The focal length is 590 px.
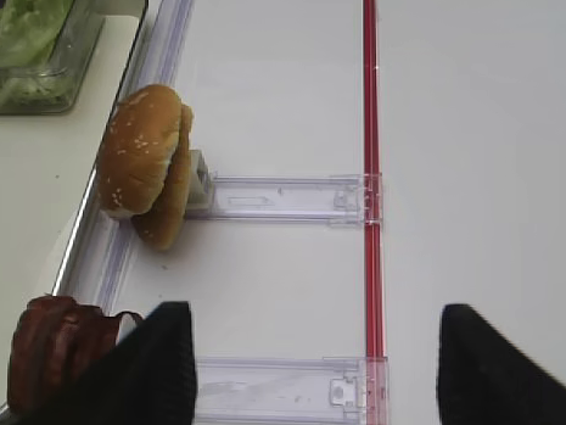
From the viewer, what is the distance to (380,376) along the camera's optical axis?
0.975 ft

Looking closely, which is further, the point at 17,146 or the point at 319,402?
the point at 17,146

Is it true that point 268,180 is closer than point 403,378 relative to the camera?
No

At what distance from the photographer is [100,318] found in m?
0.309

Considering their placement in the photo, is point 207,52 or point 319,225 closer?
point 319,225

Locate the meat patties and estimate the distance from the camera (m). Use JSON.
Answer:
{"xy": [56, 352], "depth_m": 0.287}

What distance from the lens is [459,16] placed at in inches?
18.13

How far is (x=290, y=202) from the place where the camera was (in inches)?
15.28

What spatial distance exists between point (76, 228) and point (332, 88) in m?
0.202

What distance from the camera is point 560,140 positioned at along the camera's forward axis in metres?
0.392

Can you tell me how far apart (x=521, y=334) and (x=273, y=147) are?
198 millimetres

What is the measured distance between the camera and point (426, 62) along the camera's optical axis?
438 millimetres

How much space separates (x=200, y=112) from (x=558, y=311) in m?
0.273

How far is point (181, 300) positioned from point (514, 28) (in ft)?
1.053

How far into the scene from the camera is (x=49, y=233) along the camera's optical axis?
0.395 m

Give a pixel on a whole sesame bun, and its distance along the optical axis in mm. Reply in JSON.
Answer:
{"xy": [146, 166], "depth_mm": 322}

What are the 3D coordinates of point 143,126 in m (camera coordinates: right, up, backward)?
(-0.076, 0.047, -0.327)

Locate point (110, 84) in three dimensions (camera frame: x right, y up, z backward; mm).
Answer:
(-131, 97, -457)

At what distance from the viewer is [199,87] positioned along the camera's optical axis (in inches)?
17.74
